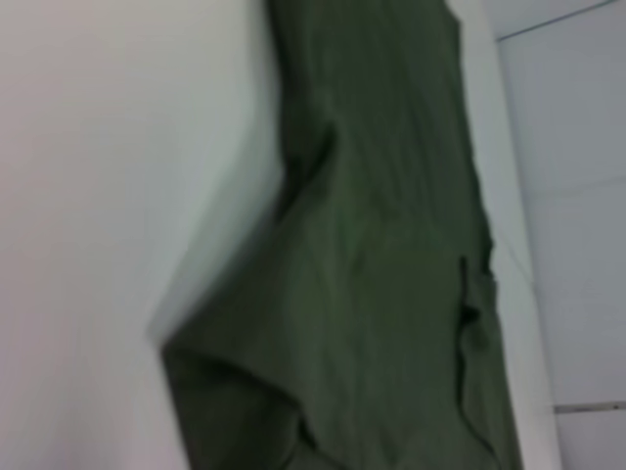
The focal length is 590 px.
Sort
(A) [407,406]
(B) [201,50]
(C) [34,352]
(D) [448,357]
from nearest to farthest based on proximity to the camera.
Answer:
1. (C) [34,352]
2. (B) [201,50]
3. (A) [407,406]
4. (D) [448,357]

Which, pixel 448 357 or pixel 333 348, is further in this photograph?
pixel 448 357

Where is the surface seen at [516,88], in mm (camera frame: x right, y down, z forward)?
(426, -304, 1216)

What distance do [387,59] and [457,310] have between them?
23.4 centimetres

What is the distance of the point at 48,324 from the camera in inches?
6.81

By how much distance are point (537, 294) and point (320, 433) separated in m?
0.850

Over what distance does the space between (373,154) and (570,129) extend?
0.835 meters

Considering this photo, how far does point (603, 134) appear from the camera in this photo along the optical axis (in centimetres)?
109.0

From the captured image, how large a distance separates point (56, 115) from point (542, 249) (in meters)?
1.012

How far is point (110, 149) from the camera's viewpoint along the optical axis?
20.4 cm

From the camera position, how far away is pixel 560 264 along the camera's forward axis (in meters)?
1.041

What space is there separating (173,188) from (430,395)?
11.34 inches

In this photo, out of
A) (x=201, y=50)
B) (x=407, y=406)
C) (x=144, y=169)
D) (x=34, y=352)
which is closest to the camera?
(x=34, y=352)

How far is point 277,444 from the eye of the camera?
9.33 inches

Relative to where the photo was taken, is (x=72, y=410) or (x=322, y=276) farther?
(x=322, y=276)

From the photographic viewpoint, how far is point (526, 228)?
3.603 ft

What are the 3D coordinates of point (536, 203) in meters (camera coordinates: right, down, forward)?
(0.424, -0.066, 1.106)

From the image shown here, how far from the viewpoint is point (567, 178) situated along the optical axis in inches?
43.09

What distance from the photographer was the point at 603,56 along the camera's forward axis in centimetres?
114.4

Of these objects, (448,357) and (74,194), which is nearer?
(74,194)

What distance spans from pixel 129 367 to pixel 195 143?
0.319ft

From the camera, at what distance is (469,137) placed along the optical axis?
761 millimetres

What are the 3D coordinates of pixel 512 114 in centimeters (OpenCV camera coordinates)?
(41.1, -25.0, 120.1)
